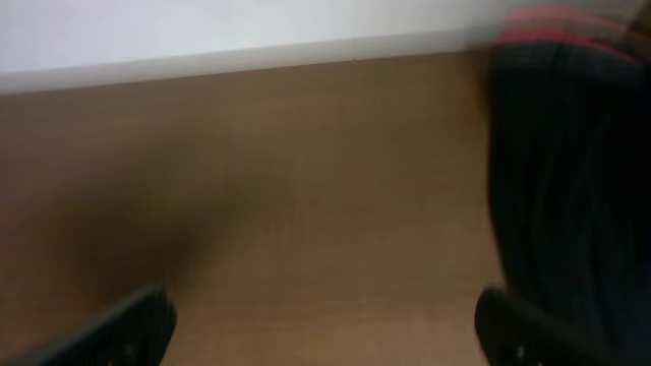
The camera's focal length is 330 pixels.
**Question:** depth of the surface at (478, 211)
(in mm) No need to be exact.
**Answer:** 391 mm

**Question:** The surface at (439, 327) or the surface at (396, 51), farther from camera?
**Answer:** the surface at (396, 51)

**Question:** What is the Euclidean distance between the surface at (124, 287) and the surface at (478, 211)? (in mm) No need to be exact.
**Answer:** 411 mm

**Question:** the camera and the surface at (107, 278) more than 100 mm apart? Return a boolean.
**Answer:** true

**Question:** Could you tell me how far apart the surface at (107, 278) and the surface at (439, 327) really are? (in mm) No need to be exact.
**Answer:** 361 mm

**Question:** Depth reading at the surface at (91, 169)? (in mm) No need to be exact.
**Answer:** 449 mm

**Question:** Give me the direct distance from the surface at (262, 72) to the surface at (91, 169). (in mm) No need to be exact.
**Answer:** 288 mm

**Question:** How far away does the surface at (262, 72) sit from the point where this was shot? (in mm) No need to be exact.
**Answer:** 542 mm

